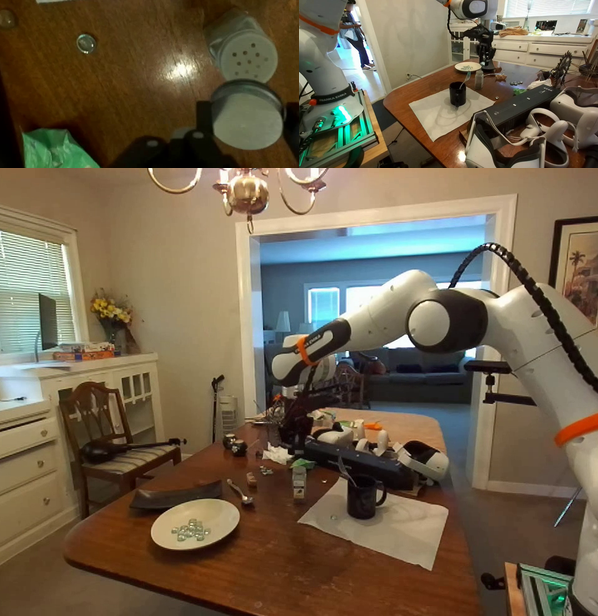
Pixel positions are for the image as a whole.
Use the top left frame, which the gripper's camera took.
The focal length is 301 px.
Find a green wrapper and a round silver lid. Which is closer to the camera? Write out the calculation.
Green wrapper: pixel (58, 159), depth ≈ 31.8 cm
Round silver lid: pixel (247, 121), depth ≈ 16.3 cm
Comparison: 16.3 < 31.8
Closer: round silver lid
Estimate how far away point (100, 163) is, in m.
0.35
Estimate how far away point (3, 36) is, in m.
0.30
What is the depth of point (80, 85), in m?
0.32
